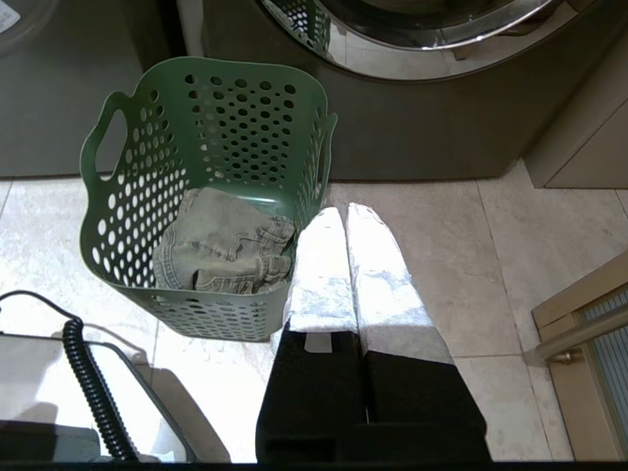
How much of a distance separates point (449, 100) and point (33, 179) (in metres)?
0.83

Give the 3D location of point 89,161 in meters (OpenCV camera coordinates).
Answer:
(-0.265, -0.088, 0.490)

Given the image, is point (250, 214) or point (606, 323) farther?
point (250, 214)

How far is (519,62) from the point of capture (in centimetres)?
65.2

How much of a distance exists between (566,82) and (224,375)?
0.76m

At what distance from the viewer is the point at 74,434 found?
45.2cm

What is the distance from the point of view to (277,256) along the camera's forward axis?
77.1 cm

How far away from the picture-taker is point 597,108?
76.5cm

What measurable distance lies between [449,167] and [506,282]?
10.28 inches

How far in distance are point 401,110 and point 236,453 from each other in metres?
0.62

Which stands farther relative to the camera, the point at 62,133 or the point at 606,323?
the point at 62,133

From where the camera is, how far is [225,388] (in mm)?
697

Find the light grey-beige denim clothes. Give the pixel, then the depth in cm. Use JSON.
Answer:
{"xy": [222, 252], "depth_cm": 68.4}

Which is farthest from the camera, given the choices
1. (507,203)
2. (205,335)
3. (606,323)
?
(507,203)

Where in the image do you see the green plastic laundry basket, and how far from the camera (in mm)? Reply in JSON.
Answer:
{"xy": [150, 196], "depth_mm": 652}

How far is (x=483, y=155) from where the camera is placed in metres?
0.86

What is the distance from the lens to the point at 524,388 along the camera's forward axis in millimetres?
743

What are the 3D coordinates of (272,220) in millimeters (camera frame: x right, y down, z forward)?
(-81, -31, 814)

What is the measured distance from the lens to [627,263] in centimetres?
58.7
